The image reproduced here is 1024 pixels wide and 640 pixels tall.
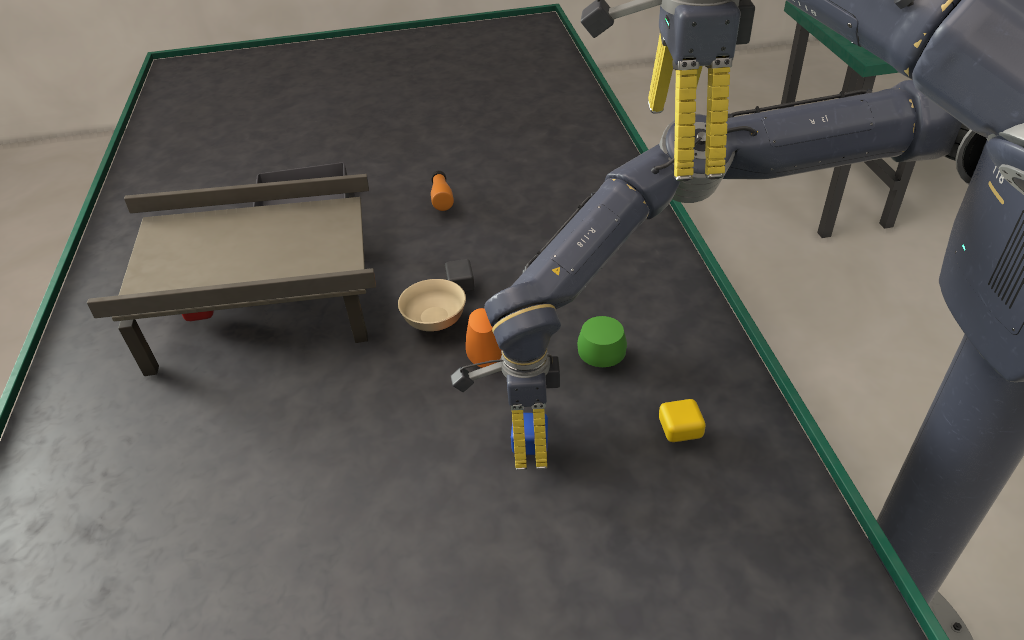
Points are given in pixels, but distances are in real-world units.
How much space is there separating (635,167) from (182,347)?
0.912 m

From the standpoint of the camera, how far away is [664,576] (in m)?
1.055

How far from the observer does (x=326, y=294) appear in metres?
1.333

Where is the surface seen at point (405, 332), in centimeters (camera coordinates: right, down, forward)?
(-19.9, 2.3, 144.5)

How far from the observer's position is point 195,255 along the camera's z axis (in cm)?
141.3

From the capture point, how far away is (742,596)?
1029mm

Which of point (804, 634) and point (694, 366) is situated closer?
point (804, 634)

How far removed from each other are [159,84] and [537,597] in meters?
1.983

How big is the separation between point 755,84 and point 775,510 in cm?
336.3

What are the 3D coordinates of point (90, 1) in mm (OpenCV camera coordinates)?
(-1951, -1474, 3576)

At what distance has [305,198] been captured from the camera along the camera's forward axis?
1.758 meters

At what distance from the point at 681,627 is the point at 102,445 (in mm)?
959

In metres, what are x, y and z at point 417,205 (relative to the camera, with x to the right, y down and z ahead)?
(-0.215, -0.260, 1.757)

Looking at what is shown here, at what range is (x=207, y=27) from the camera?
12.276 feet

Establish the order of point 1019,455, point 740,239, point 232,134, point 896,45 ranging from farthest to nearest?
point 740,239 > point 232,134 > point 1019,455 > point 896,45

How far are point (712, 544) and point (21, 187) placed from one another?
3731 mm

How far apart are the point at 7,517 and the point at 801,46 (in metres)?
2.937

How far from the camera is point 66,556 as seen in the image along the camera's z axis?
1127 millimetres

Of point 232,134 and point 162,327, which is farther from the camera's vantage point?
point 232,134

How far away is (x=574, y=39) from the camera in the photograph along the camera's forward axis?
2.364 metres

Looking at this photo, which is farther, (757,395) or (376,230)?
(376,230)

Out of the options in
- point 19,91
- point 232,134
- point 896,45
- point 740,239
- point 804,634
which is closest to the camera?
point 896,45

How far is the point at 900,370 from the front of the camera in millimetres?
2489
